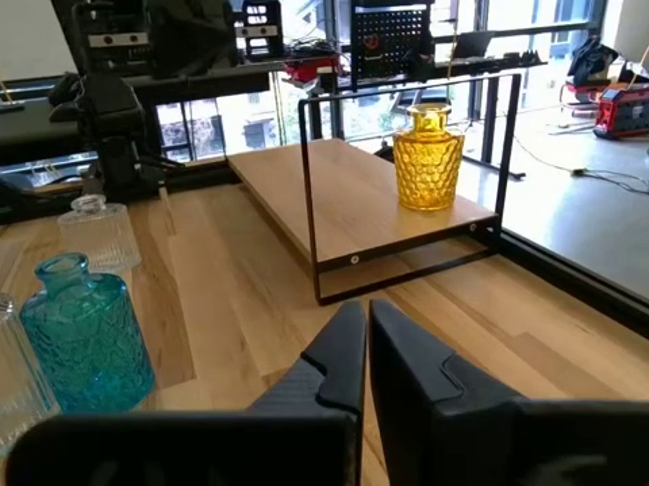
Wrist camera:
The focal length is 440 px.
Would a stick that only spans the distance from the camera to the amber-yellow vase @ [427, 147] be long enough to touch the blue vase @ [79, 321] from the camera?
yes
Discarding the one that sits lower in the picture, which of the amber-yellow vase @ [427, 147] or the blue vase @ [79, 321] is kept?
the amber-yellow vase
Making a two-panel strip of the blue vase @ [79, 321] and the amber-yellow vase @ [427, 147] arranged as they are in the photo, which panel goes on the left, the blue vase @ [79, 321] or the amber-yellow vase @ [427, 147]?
the blue vase
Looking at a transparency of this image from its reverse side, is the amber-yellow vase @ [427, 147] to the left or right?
left
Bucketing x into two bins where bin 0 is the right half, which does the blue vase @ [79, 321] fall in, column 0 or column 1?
column 1
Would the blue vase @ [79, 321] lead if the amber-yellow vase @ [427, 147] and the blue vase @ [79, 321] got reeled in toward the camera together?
yes
